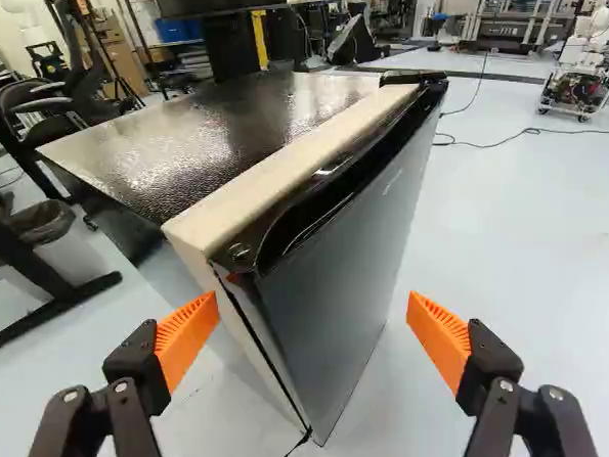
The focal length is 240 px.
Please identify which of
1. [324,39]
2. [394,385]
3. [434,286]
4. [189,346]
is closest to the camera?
[189,346]

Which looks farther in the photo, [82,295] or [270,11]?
[270,11]

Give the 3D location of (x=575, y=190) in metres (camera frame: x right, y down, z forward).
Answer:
(1.650, -0.232, 1.404)

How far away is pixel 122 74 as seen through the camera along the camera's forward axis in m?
3.917

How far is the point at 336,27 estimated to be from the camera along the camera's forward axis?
5.100 meters

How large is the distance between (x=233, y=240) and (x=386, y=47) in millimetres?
6191

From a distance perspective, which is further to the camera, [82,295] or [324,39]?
[324,39]

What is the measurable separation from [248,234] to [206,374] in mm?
866

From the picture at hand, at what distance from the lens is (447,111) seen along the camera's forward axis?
2536mm

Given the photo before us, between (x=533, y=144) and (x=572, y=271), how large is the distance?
135.9 centimetres

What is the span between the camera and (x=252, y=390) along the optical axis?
76.0 cm

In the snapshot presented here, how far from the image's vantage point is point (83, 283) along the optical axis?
1.138m

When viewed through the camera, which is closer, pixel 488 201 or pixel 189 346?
pixel 189 346

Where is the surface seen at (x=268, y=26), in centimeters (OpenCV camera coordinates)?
(-52.9, -301.3, 380.8)

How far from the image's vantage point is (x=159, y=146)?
294 millimetres

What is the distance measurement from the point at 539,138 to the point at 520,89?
5.143 ft

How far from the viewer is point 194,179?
22.7cm

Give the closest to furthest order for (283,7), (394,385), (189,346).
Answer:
(189,346), (394,385), (283,7)

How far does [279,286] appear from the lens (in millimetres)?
175

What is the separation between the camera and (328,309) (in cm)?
27.7

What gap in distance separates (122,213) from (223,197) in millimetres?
106

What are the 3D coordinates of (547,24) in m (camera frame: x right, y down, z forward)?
(3.874, -3.281, 3.747)

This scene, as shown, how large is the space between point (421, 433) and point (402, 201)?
68.2 centimetres
